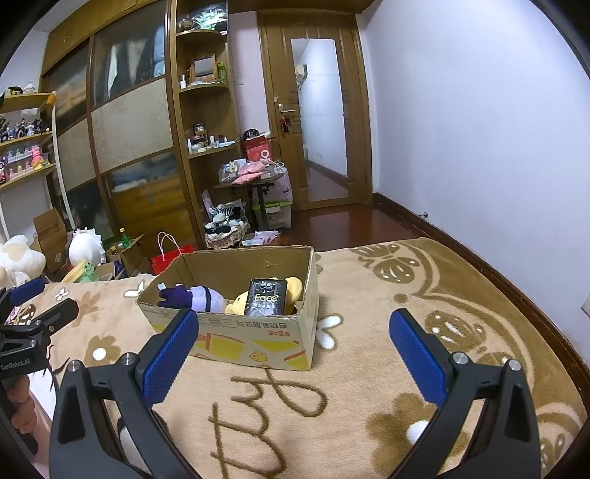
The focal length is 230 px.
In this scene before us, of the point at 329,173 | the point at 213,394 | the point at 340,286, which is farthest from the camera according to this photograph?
the point at 329,173

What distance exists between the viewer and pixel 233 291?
0.407m

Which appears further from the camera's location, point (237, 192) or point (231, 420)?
point (237, 192)

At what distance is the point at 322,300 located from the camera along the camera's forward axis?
0.389 meters

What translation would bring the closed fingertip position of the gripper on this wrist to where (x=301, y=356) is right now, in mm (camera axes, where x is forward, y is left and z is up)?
(122, -7, -99)

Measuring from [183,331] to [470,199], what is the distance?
4.602ft

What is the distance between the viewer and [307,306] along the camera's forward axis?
25.7 centimetres

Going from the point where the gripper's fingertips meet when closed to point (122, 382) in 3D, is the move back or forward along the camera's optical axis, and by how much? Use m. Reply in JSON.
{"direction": "back", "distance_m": 0.083}

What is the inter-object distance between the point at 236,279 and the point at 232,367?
0.514 feet

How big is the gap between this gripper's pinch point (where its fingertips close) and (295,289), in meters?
0.164

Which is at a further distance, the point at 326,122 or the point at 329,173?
the point at 329,173

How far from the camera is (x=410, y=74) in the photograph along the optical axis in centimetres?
112.1

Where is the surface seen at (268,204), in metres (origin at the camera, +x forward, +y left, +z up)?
(1.600, 0.183, 0.288)

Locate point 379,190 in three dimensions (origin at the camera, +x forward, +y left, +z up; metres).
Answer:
(2.118, -0.847, 0.539)

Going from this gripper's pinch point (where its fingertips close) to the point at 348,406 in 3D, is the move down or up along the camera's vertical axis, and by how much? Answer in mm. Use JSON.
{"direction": "down", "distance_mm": 153}

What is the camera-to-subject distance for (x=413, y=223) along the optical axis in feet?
5.250

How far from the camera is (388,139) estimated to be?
1.700 meters

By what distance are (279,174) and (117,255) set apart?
109.7 centimetres

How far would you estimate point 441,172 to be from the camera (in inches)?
46.69

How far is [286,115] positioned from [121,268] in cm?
168.1

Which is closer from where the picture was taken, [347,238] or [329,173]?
[347,238]

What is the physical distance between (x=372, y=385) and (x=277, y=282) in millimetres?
179

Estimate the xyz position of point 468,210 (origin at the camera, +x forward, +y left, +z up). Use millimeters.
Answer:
(1015, -999, 198)

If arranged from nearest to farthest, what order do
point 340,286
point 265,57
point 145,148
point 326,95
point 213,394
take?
point 213,394 → point 340,286 → point 145,148 → point 265,57 → point 326,95

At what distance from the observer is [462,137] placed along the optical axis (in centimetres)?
91.1

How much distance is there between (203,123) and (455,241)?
6.038 feet

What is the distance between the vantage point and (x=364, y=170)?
2.044m
